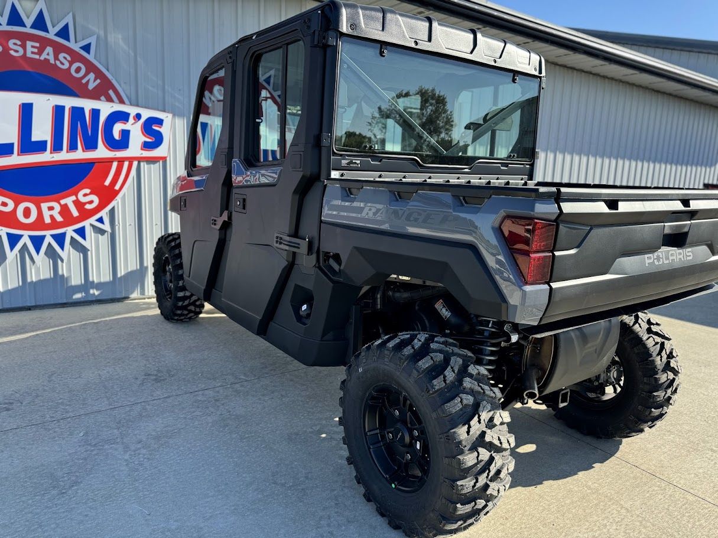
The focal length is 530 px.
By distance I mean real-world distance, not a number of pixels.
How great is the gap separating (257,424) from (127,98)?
4662mm

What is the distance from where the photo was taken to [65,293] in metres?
6.21

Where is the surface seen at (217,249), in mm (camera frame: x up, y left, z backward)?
(148, 1071, -4004)

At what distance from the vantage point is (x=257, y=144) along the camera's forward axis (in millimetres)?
3502

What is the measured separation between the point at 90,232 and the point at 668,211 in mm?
6039

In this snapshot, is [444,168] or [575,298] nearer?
[575,298]

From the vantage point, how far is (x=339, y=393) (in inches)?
153

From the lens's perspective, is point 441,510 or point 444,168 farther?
point 444,168

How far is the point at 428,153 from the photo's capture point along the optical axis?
317 centimetres

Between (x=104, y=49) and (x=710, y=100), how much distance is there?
13.3 m

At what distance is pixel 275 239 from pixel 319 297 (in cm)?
50

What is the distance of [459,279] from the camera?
2.10m

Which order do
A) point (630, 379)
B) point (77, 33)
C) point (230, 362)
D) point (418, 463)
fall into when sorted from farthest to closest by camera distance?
point (77, 33)
point (230, 362)
point (630, 379)
point (418, 463)

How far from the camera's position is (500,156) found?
3.43 meters

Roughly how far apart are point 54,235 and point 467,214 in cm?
563

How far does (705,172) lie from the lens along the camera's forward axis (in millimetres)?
13867

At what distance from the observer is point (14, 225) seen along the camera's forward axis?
5832mm

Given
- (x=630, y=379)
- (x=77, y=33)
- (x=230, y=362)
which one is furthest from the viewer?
(x=77, y=33)

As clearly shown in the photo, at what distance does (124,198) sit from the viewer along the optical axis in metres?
6.42

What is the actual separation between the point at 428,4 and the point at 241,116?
13.9 feet

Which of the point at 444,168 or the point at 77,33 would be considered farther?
the point at 77,33

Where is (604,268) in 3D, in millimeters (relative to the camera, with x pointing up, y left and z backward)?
(2, -952, -2049)

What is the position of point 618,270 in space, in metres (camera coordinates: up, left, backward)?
(0.00, -1.03, -2.11)
